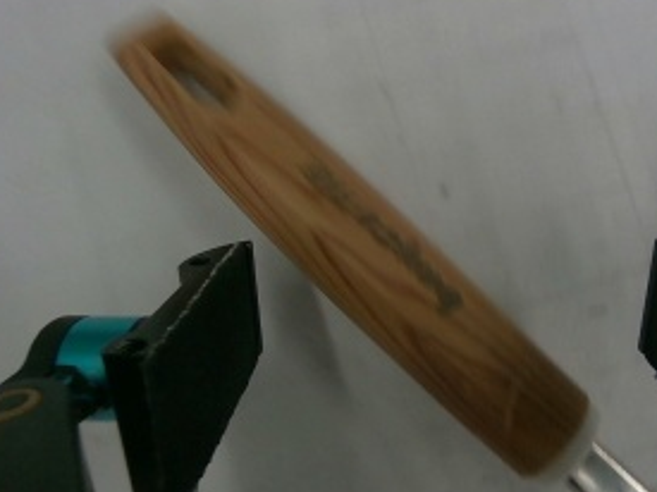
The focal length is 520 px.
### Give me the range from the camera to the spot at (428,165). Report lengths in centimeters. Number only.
11.3

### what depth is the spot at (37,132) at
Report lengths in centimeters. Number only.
11.9

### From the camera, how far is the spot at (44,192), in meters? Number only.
0.118

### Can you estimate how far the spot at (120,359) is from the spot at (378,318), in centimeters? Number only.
4.4

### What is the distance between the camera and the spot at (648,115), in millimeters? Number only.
112

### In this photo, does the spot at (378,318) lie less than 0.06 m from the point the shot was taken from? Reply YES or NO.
NO

